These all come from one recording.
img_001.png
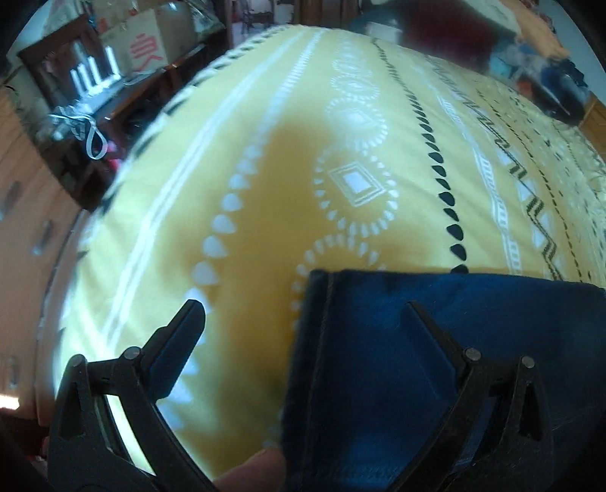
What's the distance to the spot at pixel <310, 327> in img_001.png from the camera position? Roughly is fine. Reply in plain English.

Measured from the camera, the spot at pixel <310, 327> in img_001.png is 0.17 meters away.

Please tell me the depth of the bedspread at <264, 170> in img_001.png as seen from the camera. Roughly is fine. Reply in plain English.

The bedspread at <264, 170> in img_001.png has a depth from the camera of 0.25 meters.

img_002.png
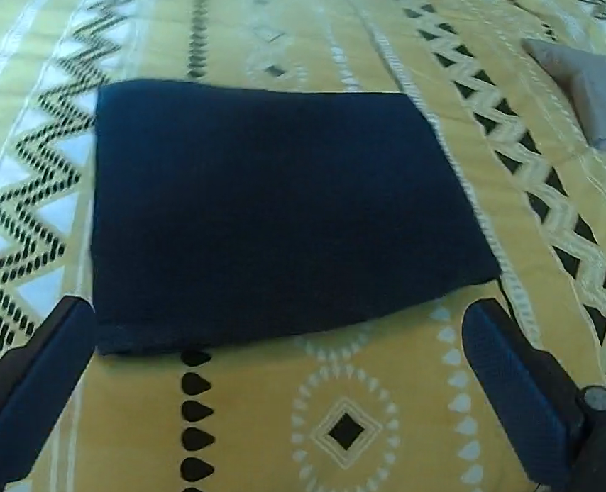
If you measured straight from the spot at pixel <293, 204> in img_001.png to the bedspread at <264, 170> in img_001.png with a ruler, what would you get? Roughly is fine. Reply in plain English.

distance from the spot at pixel <293, 204> in img_001.png to the bedspread at <264, 170> in img_001.png is roughly 0.06 meters

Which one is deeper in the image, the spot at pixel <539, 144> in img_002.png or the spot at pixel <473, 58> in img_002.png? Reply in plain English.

As for the spot at pixel <473, 58> in img_002.png and the spot at pixel <539, 144> in img_002.png, the farther away is the spot at pixel <473, 58> in img_002.png.

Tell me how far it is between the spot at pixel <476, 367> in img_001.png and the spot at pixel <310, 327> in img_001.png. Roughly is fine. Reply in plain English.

The estimated distance from the spot at pixel <310, 327> in img_001.png to the spot at pixel <476, 367> in img_001.png is 0.13 meters.

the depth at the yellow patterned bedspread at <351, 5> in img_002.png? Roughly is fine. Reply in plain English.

The depth at the yellow patterned bedspread at <351, 5> in img_002.png is 0.65 meters.

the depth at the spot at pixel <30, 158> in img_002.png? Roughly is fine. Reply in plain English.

Seen from the camera, the spot at pixel <30, 158> in img_002.png lies at a depth of 0.32 meters.

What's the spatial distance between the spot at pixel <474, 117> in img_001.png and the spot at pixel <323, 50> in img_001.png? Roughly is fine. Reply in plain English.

The spot at pixel <474, 117> in img_001.png and the spot at pixel <323, 50> in img_001.png sit about 0.49 meters from each other.

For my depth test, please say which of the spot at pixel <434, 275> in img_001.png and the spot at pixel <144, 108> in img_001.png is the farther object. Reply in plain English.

Out of the spot at pixel <434, 275> in img_001.png and the spot at pixel <144, 108> in img_001.png, the one further from the camera is the spot at pixel <144, 108> in img_001.png.

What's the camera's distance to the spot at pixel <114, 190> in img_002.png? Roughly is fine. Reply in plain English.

Seen from the camera, the spot at pixel <114, 190> in img_002.png lies at a depth of 0.29 meters.

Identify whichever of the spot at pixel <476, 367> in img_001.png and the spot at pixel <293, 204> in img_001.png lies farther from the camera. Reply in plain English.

From the camera's viewpoint, the farther of the spot at pixel <476, 367> in img_001.png and the spot at pixel <293, 204> in img_001.png is the spot at pixel <293, 204> in img_001.png.

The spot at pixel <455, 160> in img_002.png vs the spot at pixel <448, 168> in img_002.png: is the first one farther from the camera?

Yep

